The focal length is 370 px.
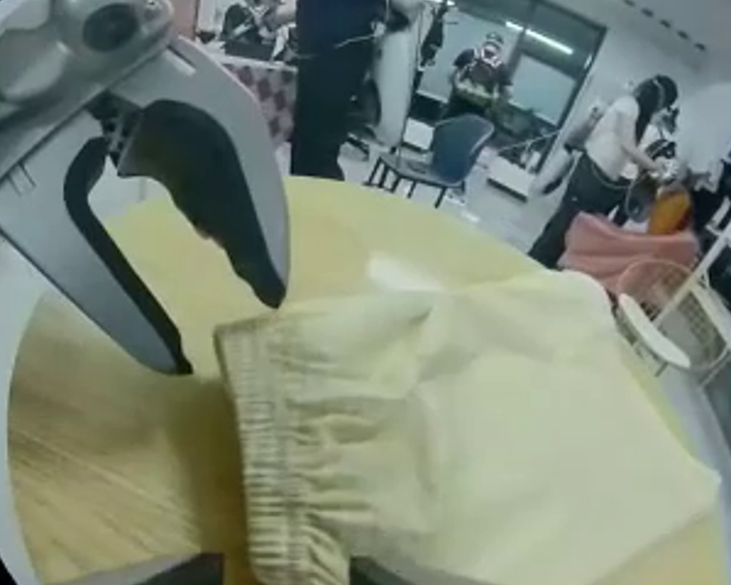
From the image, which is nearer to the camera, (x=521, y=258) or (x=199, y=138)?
(x=199, y=138)

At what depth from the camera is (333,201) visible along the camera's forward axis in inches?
17.70

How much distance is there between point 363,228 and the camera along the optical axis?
42.1cm

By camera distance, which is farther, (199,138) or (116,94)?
(199,138)

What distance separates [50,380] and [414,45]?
1.384 meters

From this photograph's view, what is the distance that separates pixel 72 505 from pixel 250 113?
0.178 meters

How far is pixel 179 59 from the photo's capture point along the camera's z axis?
12.3cm

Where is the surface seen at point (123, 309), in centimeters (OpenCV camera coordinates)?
(-8.5, 0.3, 11.3)

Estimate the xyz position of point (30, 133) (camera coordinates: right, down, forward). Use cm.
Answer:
(-10.6, -6.0, 9.1)

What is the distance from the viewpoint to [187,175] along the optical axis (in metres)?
0.153

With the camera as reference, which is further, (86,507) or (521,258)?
(521,258)

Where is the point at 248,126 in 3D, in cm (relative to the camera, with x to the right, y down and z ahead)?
(-4.4, -6.8, 14.1)

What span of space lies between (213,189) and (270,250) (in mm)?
36

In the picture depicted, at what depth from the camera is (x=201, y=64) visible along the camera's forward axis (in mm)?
128

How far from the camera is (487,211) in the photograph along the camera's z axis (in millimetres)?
3728

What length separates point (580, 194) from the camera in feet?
7.812

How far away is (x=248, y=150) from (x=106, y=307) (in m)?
0.081

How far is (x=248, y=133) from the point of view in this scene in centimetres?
14.1

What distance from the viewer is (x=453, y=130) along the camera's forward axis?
2.260 m

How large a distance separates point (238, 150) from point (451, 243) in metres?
0.384

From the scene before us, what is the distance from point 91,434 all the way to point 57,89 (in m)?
0.141
